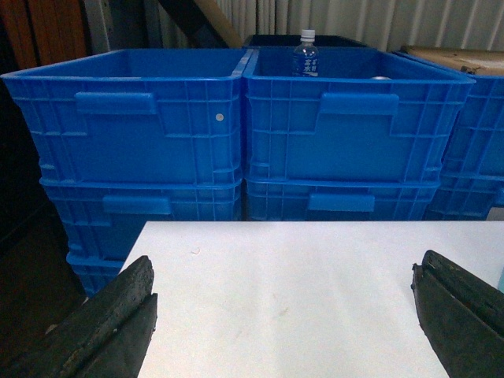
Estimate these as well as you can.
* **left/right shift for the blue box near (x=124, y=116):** Left: 18.4 cm.
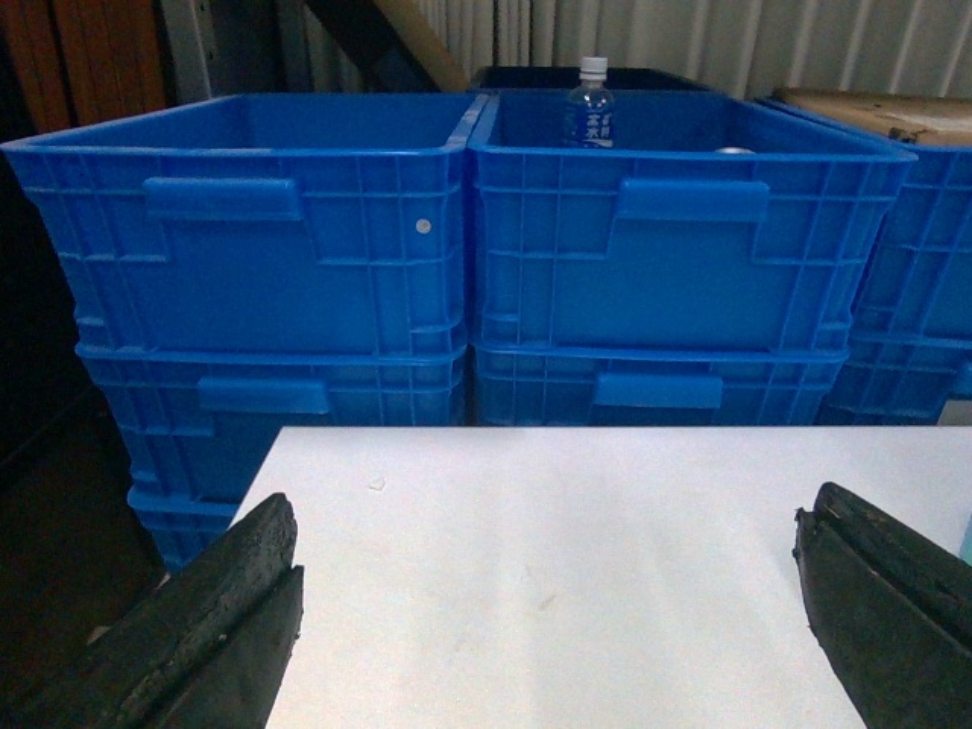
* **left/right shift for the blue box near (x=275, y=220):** Left: 15.8 cm.
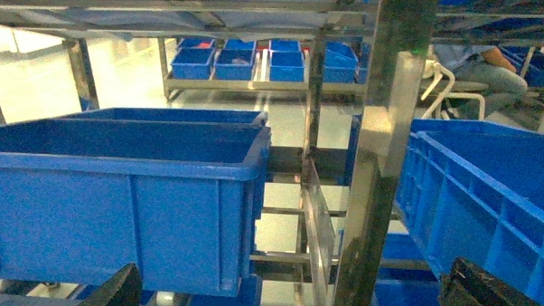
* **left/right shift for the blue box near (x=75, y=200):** Left: 22.6 cm.
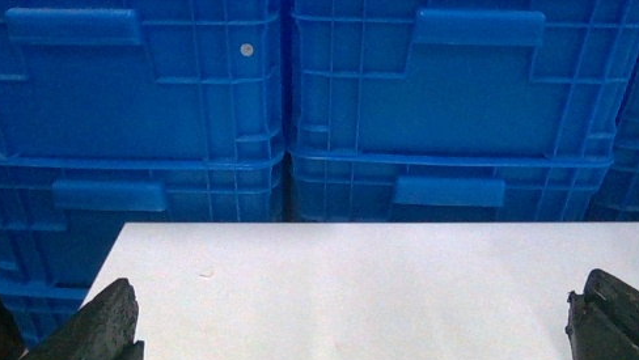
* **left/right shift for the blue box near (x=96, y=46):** Left: 17.8 cm.
